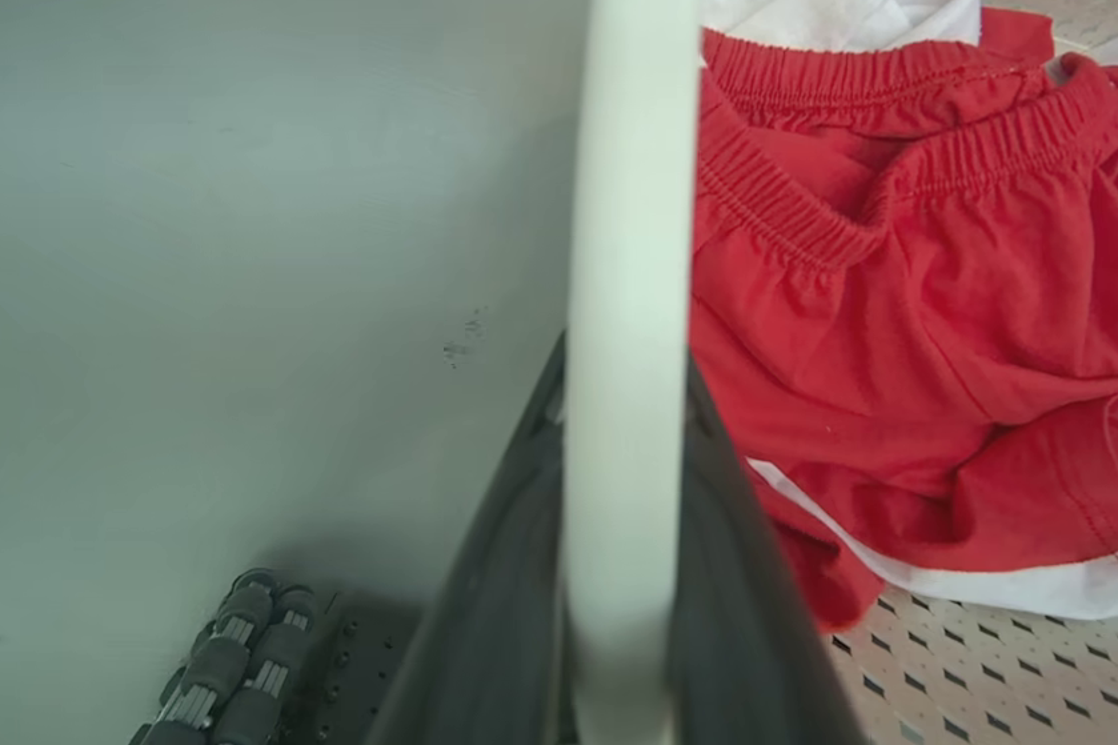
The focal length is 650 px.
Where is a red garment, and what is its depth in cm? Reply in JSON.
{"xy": [961, 316], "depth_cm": 18.6}
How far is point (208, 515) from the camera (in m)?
0.205
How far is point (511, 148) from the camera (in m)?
0.214
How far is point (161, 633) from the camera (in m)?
0.206
